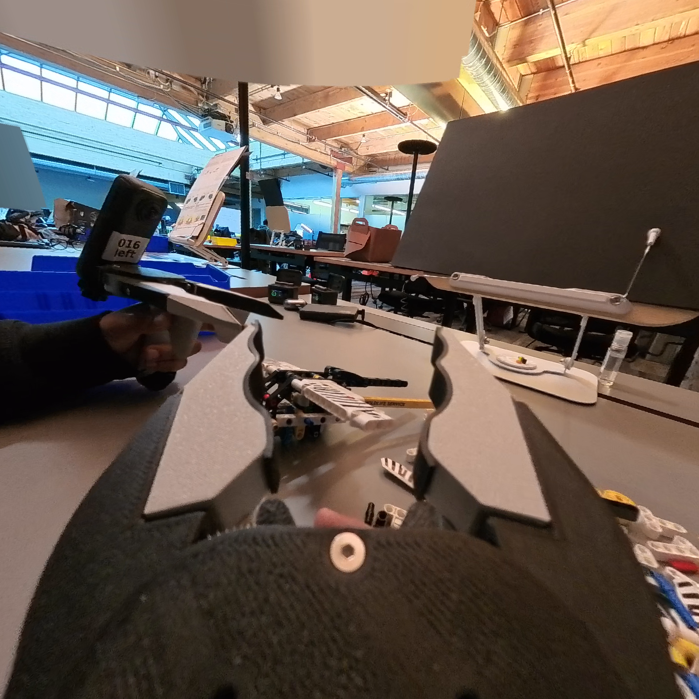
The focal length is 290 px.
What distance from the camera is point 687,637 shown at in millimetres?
142

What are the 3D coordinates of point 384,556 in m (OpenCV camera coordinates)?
(0.006, 0.035, 0.049)

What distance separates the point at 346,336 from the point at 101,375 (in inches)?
15.12

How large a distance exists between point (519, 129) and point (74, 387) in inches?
26.29

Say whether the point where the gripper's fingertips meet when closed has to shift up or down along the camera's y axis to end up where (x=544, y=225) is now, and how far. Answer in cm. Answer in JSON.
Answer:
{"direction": "up", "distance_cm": 15.5}

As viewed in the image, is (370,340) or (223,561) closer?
(223,561)

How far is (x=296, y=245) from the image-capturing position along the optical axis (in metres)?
2.749

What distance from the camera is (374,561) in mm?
49

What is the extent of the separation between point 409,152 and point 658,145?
3.378 metres

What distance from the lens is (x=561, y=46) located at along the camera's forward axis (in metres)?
2.853

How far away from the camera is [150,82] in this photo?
471.5cm

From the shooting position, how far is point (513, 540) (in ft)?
0.181

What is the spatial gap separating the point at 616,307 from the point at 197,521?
44.0cm

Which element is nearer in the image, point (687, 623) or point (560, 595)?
point (560, 595)

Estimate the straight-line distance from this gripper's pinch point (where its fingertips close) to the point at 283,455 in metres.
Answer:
0.150

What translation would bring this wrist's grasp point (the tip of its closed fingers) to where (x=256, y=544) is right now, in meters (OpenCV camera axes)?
(-0.016, 0.048, -0.102)

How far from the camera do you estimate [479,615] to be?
0.141 ft

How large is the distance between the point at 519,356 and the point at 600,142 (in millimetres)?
329

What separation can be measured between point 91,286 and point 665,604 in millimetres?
481

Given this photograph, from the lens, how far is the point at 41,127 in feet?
15.033

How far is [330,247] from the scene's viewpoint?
3419 millimetres

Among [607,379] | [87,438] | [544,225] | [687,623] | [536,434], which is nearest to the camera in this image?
[536,434]

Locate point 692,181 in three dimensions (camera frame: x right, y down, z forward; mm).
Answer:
(378, -186, 324)

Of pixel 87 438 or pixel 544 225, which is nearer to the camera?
pixel 87 438

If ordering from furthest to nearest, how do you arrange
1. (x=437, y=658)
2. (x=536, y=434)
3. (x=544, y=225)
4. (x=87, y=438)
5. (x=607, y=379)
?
(x=607, y=379)
(x=544, y=225)
(x=87, y=438)
(x=536, y=434)
(x=437, y=658)

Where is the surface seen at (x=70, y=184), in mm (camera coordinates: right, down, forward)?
(-4575, -2710, 4814)

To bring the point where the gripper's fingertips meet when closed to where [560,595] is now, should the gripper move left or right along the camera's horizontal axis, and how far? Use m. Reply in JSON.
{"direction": "right", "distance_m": 0.035}
